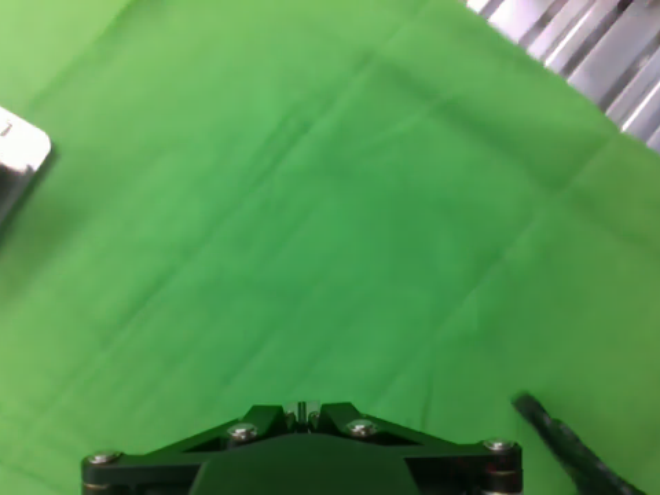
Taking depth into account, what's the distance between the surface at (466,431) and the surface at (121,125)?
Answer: approximately 35.8 centimetres
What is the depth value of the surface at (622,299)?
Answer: approximately 48.7 centimetres
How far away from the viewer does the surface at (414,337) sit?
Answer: approximately 48.0 centimetres
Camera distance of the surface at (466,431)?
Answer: approximately 47.5 centimetres
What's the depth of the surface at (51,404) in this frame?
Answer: approximately 46.6 centimetres
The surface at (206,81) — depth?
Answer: approximately 49.6 centimetres
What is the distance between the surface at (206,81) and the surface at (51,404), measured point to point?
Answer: approximately 27.7 centimetres
